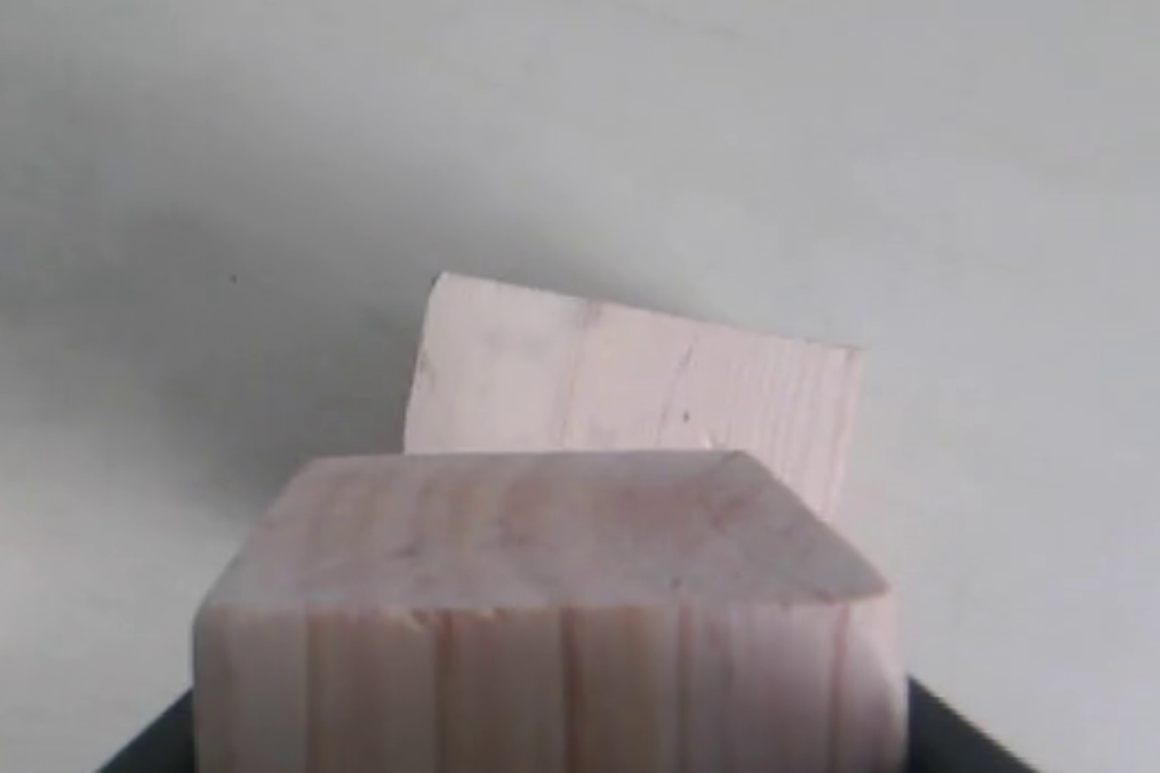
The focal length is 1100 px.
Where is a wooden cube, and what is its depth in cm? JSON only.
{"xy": [550, 718], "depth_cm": 8.9}
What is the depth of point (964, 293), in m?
0.267
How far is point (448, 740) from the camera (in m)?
0.090
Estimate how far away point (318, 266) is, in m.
0.275
